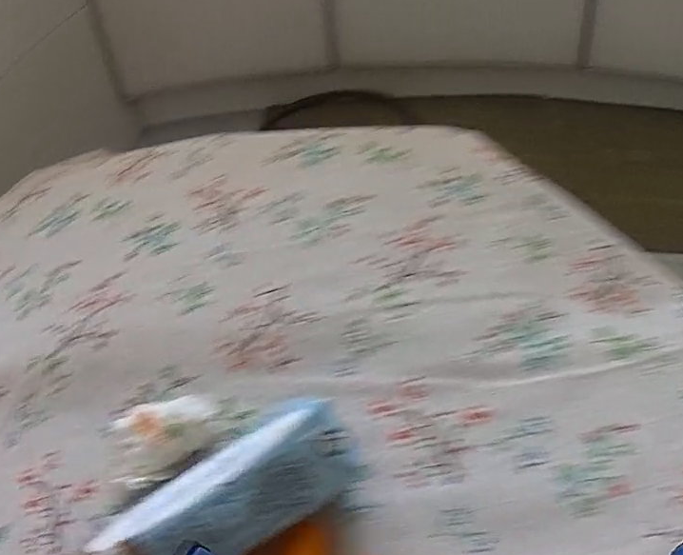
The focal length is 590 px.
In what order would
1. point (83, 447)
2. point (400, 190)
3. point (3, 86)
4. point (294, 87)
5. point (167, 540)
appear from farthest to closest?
point (294, 87)
point (3, 86)
point (400, 190)
point (83, 447)
point (167, 540)

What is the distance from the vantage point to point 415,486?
0.24 m

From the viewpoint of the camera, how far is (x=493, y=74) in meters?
0.93

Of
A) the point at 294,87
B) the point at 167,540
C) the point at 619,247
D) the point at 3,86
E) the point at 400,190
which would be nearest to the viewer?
the point at 167,540

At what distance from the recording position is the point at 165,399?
0.30 meters

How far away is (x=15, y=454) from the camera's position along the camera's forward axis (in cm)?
28.9

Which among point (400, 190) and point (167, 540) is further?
point (400, 190)

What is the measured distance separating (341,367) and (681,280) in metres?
0.54

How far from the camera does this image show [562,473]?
0.24 meters

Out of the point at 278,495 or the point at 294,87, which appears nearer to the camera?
the point at 278,495

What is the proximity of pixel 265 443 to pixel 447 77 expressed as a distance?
0.86m

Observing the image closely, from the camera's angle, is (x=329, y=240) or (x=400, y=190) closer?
(x=329, y=240)

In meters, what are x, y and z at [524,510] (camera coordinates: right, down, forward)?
(0.077, 0.098, 0.227)

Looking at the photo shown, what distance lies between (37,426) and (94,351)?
2.16 inches

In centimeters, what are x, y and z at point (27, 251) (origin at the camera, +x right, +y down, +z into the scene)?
(-24.3, -3.0, 40.7)

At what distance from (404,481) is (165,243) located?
22.0 cm

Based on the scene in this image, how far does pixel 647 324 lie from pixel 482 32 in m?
0.71

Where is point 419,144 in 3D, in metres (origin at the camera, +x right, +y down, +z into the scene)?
(0.054, -0.097, 0.417)

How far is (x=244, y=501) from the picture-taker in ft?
0.67

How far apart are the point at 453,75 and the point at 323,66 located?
0.703ft

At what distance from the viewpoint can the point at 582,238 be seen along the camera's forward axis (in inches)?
13.39

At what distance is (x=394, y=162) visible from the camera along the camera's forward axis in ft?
1.32

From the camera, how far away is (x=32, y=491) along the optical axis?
271mm
